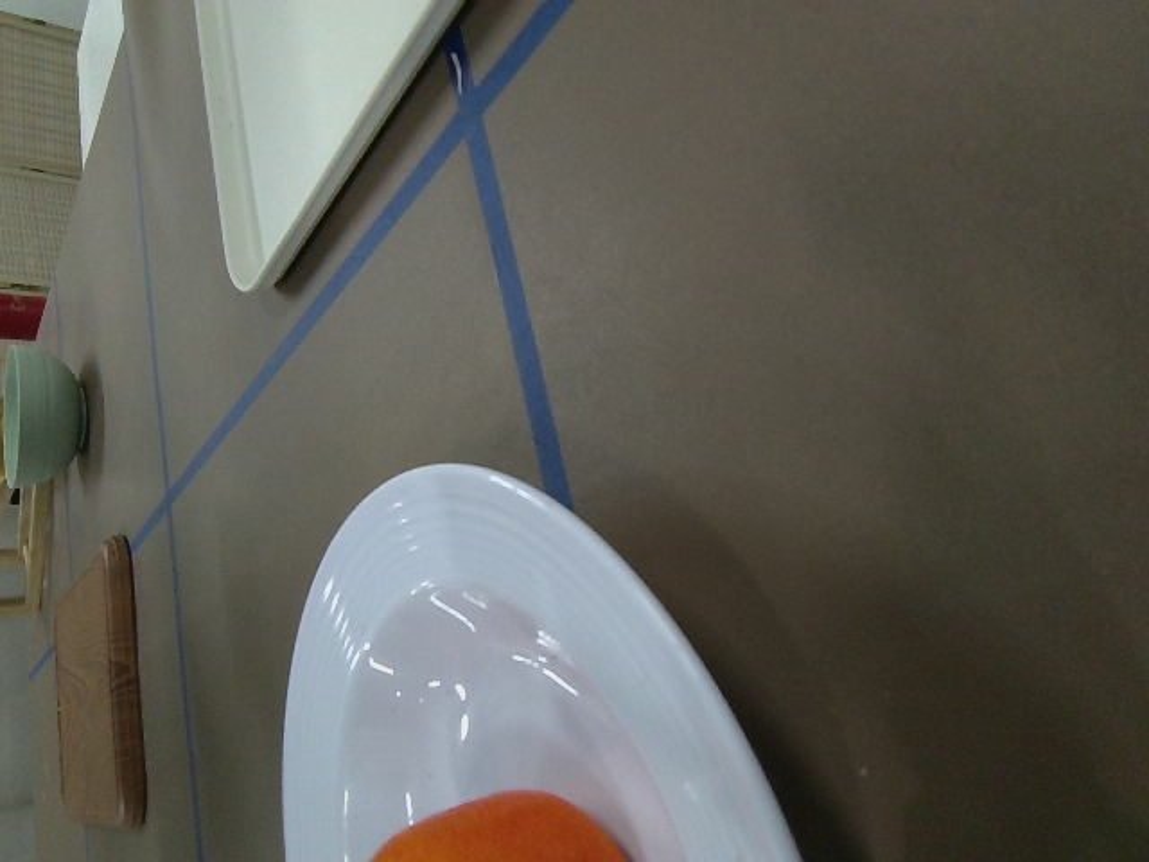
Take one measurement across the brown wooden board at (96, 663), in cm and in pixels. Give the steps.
Actual span ≈ 20.2 cm
Edge pixels: (91, 564), (106, 824)
Apparent span = √((106 - 91)² + (824 - 564)²) = 260 px
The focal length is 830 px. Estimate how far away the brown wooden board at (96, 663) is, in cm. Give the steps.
Distance = focal length · actual span / apparent span = 830 · 20.2 / 260 = 64.5 cm
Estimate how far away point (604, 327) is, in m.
0.21
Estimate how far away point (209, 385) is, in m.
0.48
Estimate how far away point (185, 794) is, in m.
0.52
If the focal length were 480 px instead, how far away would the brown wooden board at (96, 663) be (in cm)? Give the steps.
Distance = focal length · actual span / apparent span = 480 · 20.2 / 260 = 37.3 cm
